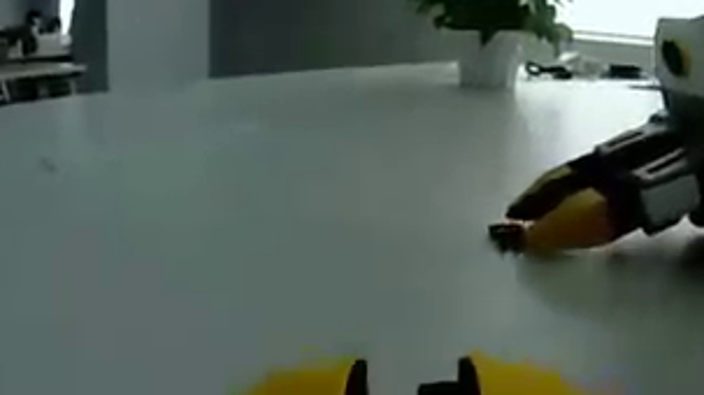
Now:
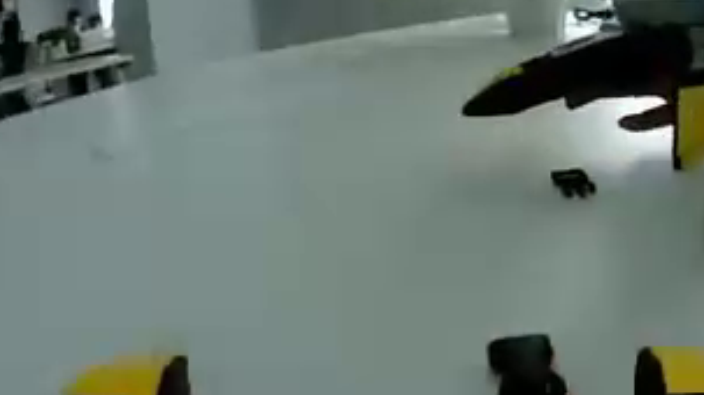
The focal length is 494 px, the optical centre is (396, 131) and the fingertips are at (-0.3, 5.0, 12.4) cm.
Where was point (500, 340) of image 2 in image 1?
[431, 384]
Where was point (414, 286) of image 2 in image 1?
[352, 325]
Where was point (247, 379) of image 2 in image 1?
out of view
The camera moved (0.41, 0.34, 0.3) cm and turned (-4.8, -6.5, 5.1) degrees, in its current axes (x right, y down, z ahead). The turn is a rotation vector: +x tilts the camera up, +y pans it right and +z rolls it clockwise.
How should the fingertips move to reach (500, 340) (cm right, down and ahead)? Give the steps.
In image 1: (431, 384)
Lens distortion: too large to triangulate
Depth ≈ 13.8 cm
Right of the camera ≈ 3.2 cm
Down from the camera ≈ 6.3 cm
Offset = (right, down, depth) − fingertips = (3.2, 6.3, 13.8) − (-0.3, 5.0, 12.4) = (3.5, 1.3, 1.4) cm
Is that point where the fingertips would close? maybe
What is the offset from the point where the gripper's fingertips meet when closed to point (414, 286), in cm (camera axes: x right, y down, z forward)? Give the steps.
In image 1: (352, 325)
Lens distortion: too large to triangulate
Depth ≈ 18.2 cm
Right of the camera ≈ 0.7 cm
Down from the camera ≈ 5.9 cm
Offset = (right, down, depth) − fingertips = (0.7, 5.9, 18.2) − (-0.3, 5.0, 12.4) = (1.0, 0.9, 5.8) cm
Is that point where the fingertips would close? no
